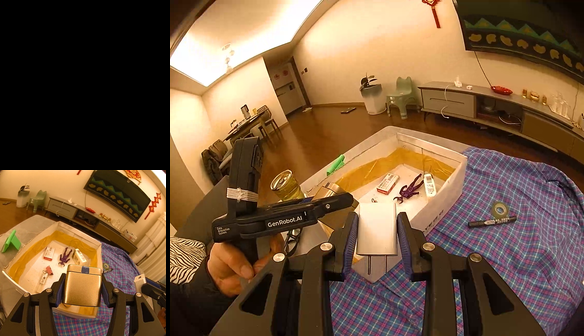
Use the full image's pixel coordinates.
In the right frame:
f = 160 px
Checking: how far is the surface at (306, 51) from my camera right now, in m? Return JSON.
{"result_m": 2.933}
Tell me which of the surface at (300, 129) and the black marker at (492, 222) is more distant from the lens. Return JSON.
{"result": "surface at (300, 129)"}
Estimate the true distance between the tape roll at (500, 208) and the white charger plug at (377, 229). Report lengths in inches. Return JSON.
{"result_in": 14.4}
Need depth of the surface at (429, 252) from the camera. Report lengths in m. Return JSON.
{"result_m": 0.073}
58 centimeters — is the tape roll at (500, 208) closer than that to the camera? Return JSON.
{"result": true}
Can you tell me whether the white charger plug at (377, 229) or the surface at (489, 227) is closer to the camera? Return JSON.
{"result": "white charger plug at (377, 229)"}
